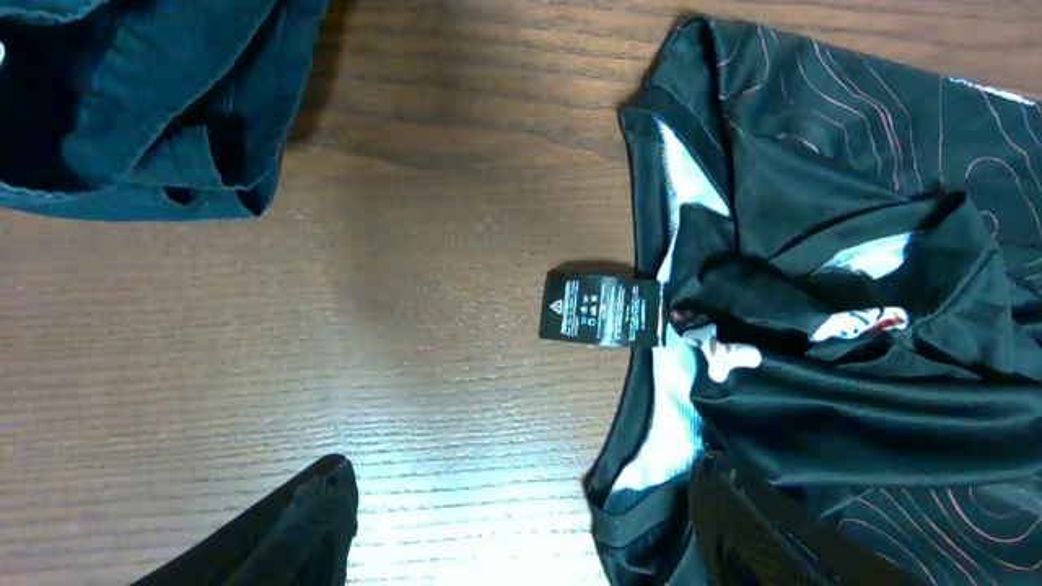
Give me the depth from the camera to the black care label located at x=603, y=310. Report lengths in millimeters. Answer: 235 millimeters from the camera.
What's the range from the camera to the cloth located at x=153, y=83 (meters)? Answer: The depth is 0.154 meters.
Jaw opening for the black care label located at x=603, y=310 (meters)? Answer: 0.030 meters wide.
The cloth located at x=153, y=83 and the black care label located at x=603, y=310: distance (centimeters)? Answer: Looks like 17.9 centimeters.
